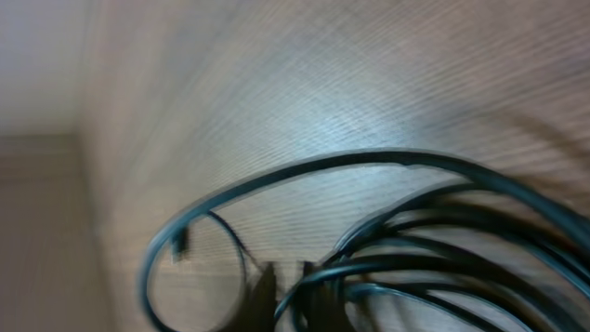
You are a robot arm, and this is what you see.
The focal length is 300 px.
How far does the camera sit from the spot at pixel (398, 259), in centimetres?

approx. 11.8 cm

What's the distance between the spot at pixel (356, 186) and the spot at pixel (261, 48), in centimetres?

approx. 9.6 cm

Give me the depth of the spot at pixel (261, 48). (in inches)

approx. 6.7 in

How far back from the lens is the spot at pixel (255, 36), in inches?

approx. 6.8 in

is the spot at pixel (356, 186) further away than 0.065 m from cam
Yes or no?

yes

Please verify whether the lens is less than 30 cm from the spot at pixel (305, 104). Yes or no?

yes

